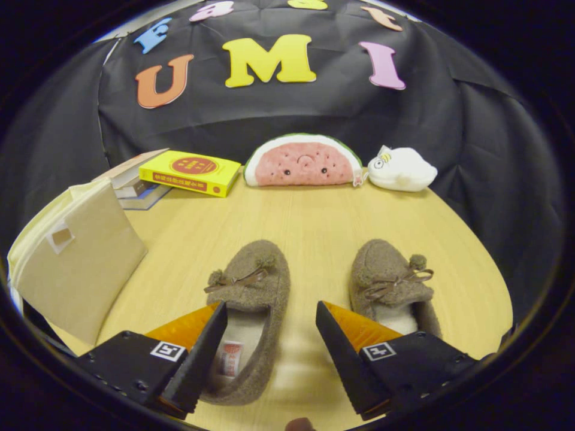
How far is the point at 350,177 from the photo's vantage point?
18.80 inches

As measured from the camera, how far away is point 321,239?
12.43 inches

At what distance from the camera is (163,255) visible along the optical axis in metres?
0.275

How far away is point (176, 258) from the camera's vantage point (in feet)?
0.891

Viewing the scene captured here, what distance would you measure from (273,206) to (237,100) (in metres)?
0.556

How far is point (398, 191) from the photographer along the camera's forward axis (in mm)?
476

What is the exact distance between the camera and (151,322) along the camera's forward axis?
160mm

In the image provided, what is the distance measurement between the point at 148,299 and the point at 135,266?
0.089 meters

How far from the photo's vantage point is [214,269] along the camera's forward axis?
0.253m

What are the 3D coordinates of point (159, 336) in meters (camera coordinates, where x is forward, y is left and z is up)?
(0.067, 0.071, -0.078)

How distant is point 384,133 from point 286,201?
23.40 inches

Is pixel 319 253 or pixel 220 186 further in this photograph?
pixel 220 186

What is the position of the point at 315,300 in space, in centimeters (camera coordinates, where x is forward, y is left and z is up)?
(20.8, -3.4, -11.6)

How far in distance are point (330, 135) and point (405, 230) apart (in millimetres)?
541

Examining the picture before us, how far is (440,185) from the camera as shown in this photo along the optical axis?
742mm

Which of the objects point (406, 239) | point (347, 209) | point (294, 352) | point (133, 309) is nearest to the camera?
point (294, 352)

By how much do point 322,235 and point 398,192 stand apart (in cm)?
31.3

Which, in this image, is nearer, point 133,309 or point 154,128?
point 133,309

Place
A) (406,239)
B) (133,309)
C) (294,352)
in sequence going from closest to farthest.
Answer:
(294,352) < (133,309) < (406,239)

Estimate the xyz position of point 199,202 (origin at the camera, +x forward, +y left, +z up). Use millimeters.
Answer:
(452, 221, 40)

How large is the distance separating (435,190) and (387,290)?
0.936 m

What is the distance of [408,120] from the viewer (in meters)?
0.609

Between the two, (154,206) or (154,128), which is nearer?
(154,206)
